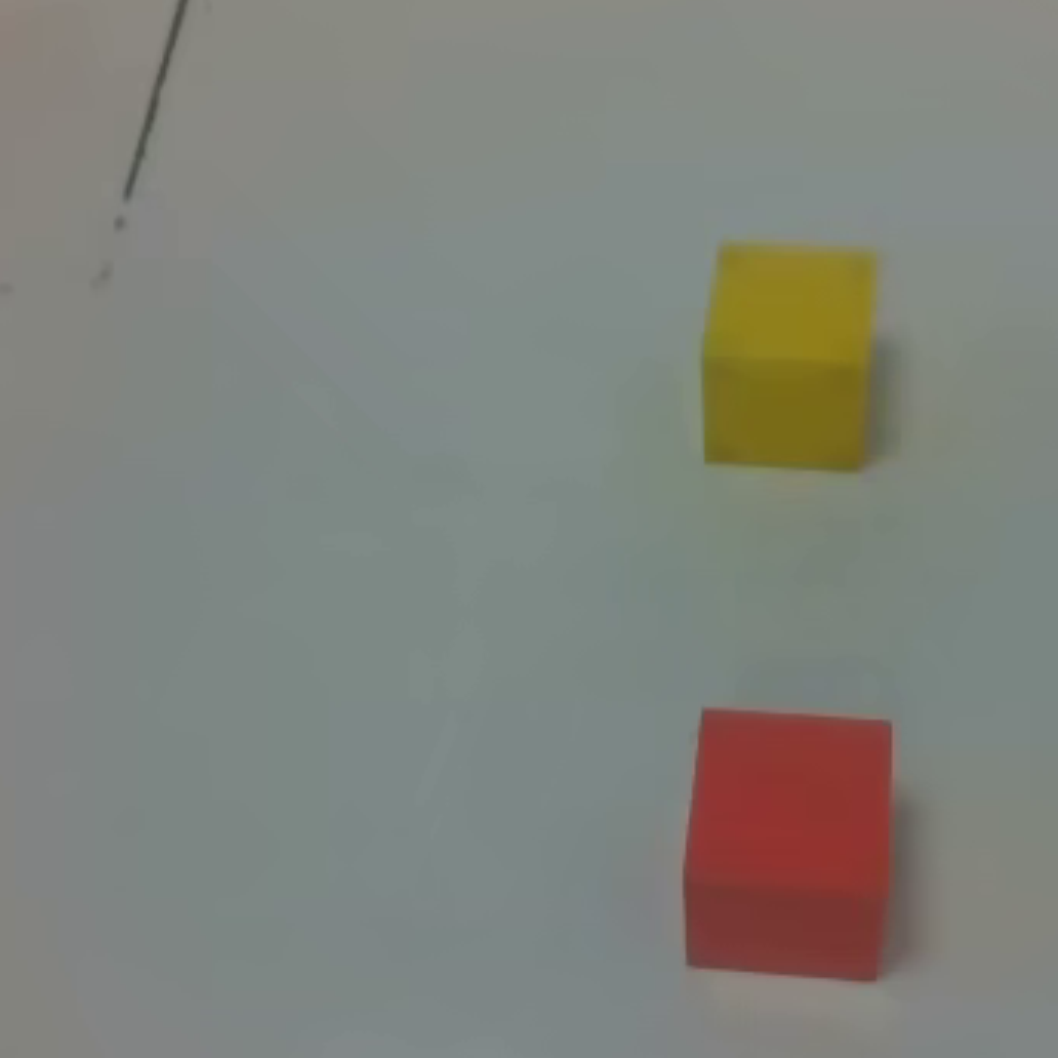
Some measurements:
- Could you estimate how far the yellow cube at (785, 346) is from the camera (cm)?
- Roughly 45.5 cm from the viewpoint.
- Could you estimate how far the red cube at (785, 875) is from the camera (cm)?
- Roughly 36.9 cm from the viewpoint.
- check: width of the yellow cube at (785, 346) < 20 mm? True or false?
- false
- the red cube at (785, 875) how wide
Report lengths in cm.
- It measures about 4.0 cm.
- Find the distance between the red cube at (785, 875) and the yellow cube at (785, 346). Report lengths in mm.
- Somewhere around 147 mm.
